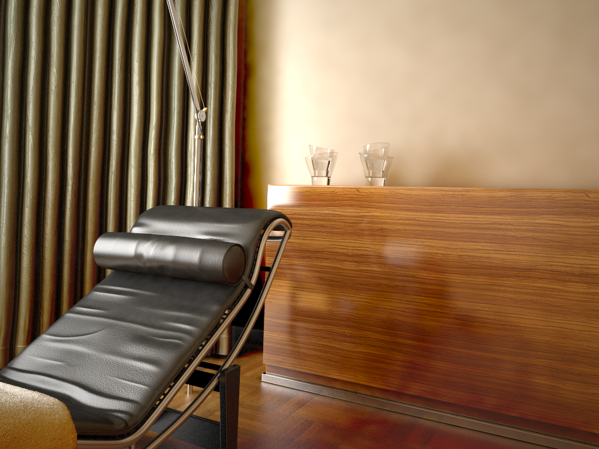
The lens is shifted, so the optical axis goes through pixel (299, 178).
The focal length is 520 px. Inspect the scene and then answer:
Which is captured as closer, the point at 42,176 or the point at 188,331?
the point at 188,331

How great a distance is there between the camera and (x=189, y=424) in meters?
1.57

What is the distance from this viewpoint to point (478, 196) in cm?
193

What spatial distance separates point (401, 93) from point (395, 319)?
3.60 ft

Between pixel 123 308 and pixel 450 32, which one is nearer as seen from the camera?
pixel 123 308

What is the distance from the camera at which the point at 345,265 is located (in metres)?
2.17

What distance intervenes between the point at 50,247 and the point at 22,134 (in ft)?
1.86

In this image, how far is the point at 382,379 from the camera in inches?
81.6

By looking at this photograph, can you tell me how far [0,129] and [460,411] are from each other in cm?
237

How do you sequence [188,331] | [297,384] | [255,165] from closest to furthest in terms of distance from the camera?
[188,331] → [297,384] → [255,165]

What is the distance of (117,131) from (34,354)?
1.33 metres

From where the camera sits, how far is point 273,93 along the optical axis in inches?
114

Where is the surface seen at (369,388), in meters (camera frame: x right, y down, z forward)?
(0.29, 0.87, 2.12)

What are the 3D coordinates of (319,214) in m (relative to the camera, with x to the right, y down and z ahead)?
(0.09, 0.16, 2.23)

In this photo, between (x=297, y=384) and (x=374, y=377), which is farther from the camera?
(x=297, y=384)

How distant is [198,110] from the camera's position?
2.22 m

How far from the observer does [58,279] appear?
256 centimetres

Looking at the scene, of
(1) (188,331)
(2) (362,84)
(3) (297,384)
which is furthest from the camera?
(2) (362,84)

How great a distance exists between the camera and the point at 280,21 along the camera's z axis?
9.46 feet

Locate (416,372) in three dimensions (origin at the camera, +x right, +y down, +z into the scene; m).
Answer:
(0.45, 0.76, 2.01)

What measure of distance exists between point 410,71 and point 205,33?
1121 mm

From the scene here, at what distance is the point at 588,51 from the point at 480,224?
92cm

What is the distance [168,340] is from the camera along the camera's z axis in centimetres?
145
